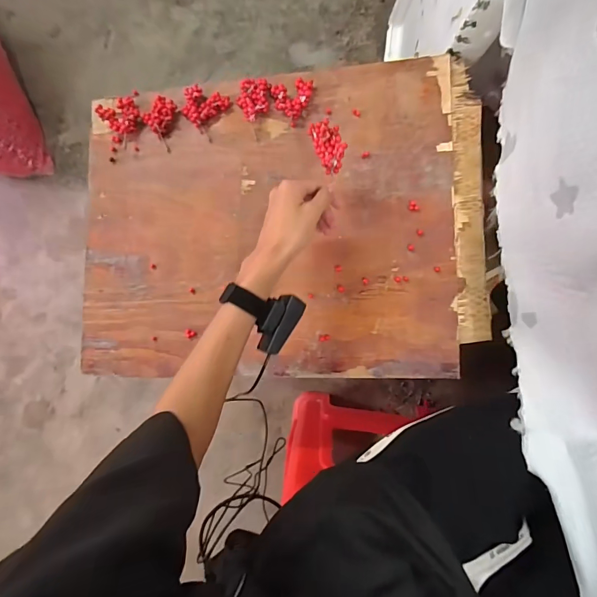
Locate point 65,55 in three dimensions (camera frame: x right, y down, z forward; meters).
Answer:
(-0.741, -0.773, 1.196)

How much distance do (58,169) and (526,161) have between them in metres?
1.278

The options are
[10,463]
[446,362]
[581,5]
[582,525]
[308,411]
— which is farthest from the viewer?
[10,463]

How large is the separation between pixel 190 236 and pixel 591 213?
0.487 m

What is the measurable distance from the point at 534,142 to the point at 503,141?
0.096m

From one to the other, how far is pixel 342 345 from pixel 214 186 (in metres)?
0.306

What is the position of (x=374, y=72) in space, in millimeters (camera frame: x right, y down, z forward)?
(112, -333, 552)

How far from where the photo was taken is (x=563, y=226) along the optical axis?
37.8 centimetres

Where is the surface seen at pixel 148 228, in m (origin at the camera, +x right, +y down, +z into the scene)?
(-0.235, -0.110, 0.588)

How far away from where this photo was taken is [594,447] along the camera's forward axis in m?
0.376

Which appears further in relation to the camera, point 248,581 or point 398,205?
point 398,205

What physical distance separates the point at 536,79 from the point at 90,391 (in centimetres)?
121.7

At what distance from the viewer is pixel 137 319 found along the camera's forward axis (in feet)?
1.881

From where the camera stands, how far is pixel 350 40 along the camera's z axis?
1.090 meters

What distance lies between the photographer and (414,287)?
525 mm

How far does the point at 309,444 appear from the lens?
2.346 ft

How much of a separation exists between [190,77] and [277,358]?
993mm

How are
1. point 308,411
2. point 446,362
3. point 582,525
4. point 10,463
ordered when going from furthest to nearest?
point 10,463, point 308,411, point 446,362, point 582,525

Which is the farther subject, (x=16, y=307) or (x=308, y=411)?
(x=16, y=307)

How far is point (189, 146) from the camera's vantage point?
0.585m

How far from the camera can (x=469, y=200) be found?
52.6cm

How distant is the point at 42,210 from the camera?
1.153 meters

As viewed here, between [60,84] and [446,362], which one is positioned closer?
[446,362]
